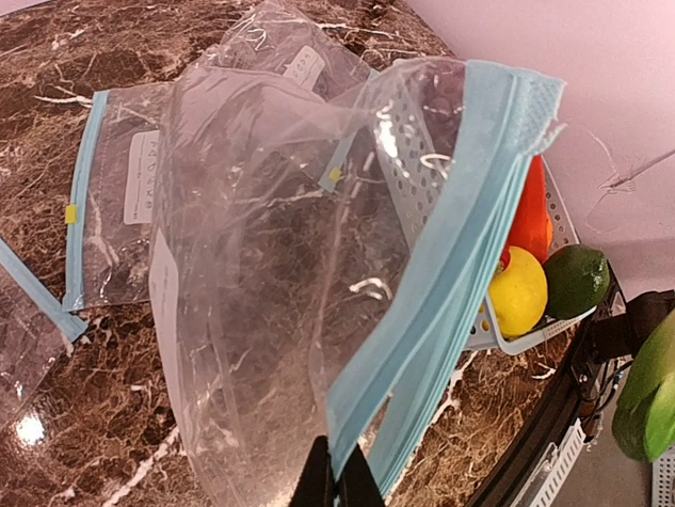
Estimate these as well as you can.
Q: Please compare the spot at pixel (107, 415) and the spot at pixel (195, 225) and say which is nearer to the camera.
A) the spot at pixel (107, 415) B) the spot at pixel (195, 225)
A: A
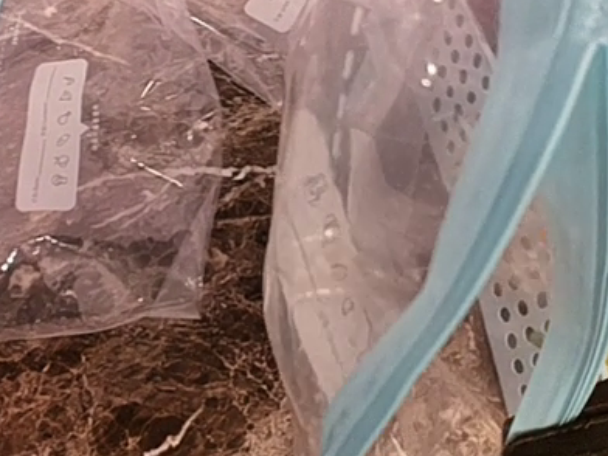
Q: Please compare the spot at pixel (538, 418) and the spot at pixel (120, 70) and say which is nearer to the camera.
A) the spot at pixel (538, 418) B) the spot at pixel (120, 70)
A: A
